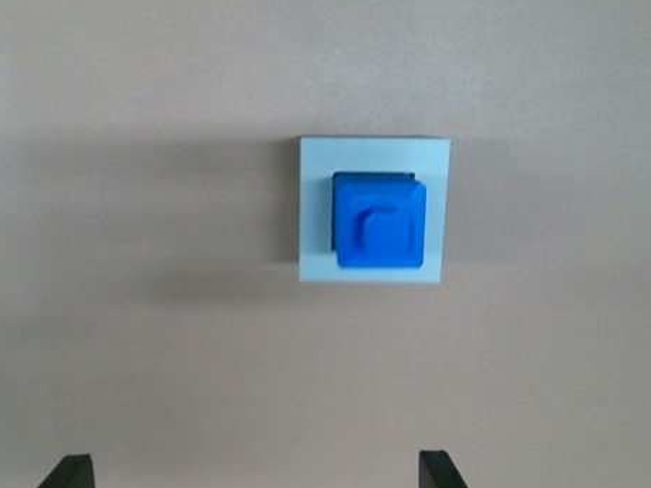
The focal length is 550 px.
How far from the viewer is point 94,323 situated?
43.8 cm

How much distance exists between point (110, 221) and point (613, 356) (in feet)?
1.38

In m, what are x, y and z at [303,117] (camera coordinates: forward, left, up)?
(0.409, 0.017, 0.094)

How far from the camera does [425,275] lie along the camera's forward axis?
0.35 meters

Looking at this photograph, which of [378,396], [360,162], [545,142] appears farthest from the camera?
[378,396]

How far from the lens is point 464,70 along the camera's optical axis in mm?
405

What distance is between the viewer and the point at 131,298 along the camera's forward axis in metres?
0.43

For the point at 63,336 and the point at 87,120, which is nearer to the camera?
the point at 87,120

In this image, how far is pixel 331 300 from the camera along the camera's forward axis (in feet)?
1.44

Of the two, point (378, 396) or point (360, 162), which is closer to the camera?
point (360, 162)

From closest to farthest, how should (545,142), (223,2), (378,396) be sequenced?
(223,2) < (545,142) < (378,396)

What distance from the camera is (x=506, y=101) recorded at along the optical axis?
1.348ft

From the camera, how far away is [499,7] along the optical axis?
39.7 cm

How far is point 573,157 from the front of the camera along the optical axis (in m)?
0.42

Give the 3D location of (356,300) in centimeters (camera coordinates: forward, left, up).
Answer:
(44.0, -2.4, -4.6)

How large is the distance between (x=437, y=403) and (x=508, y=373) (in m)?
0.06

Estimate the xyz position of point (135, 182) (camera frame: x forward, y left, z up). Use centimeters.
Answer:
(41.5, 14.6, 4.7)

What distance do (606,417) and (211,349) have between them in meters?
0.34

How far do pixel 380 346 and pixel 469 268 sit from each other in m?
0.10

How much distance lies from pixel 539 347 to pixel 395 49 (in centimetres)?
26.2

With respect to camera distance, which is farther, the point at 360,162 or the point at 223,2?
the point at 223,2

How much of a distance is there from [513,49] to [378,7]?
0.10 metres

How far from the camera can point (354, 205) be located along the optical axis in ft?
0.93
